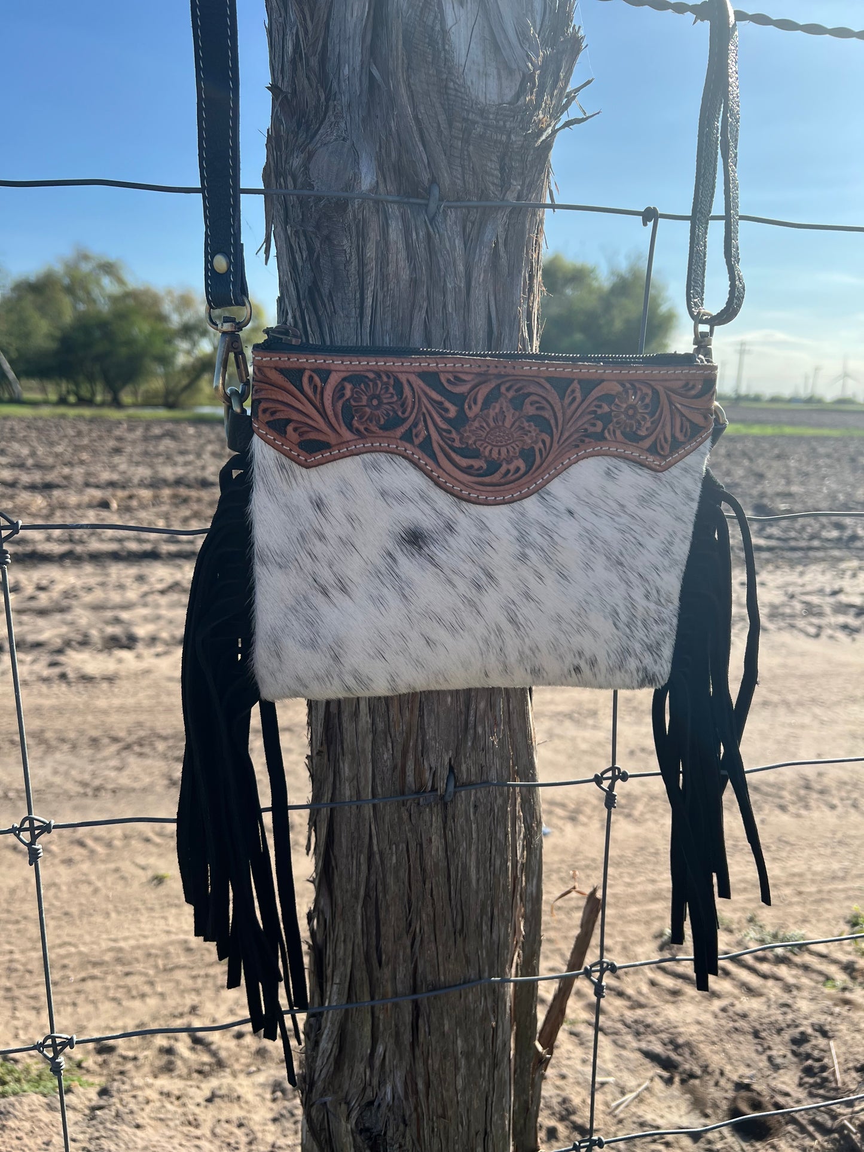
Prompt: Is the black leather fringe @ 233,785 more than 0.022 m wide, edge to edge?
Response: yep

Prompt: Give the true size of the metal zipper teeth @ 481,357 along its longest axis.
Response: 0.233 m

Prompt: What's the real length of the metal swivel clip @ 242,373, longest dimension?
Response: 0.068 m

Prompt: how far away is the black leather fringe @ 233,785 from the camera in this shot
Response: 0.510 m

Prompt: Need the tooled leather panel @ 481,413's length.
Response: 0.237 m

